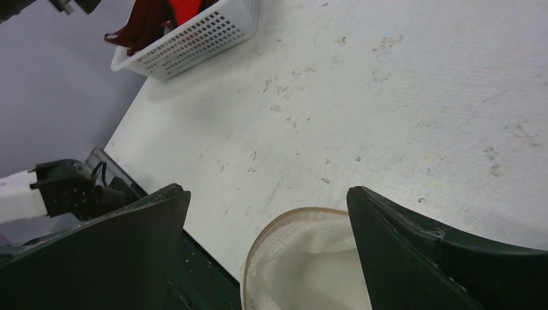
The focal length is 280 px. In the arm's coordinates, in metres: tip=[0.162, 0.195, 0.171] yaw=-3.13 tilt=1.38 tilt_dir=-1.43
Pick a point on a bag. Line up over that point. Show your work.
Bag: pixel (303, 274)
Going straight down, the gripper lands at: (344, 227)
Offset right in the picture ≈ -0.069 m
Offset up in the picture ≈ -0.032 m
Picture right, in the arm's axes = (cos(yaw), sin(yaw)) = (cos(-3.13), sin(-3.13)) = (-1.000, -0.012)
Picture up, in the arm's axes = (-sin(yaw), cos(yaw)) = (0.012, -1.000)
Move = offset right × picture right + offset up × picture up = -0.069 × (-1.000, -0.012) + (-0.032) × (0.012, -1.000) = (0.069, 0.033) m
Target = tip + move = (0.162, 0.195) + (0.069, 0.033) = (0.231, 0.228) m
Distance to move = √(0.069² + 0.033²) = 0.076 m
Lined up already (within 0.02 m)? 0.076 ≥ 0.02, so no
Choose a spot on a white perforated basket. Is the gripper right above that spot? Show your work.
White perforated basket: pixel (223, 25)
Going straight down, the gripper lands at: (344, 227)
Offset right in the picture ≈ -0.170 m
Offset up in the picture ≈ 0.363 m
Picture right, in the arm's axes = (cos(yaw), sin(yaw)) = (cos(-3.13), sin(-3.13)) = (-1.000, -0.012)
Picture up, in the arm's axes = (-sin(yaw), cos(yaw)) = (0.012, -1.000)
Move = offset right × picture right + offset up × picture up = -0.170 × (-1.000, -0.012) + 0.363 × (0.012, -1.000) = (0.174, -0.361) m
Target = tip + move = (0.162, 0.195) + (0.174, -0.361) = (0.336, -0.166) m
Distance to move = √(0.174² + (-0.361)²) = 0.401 m
Lined up (within 0.02 m)? 0.401 ≥ 0.02, so no
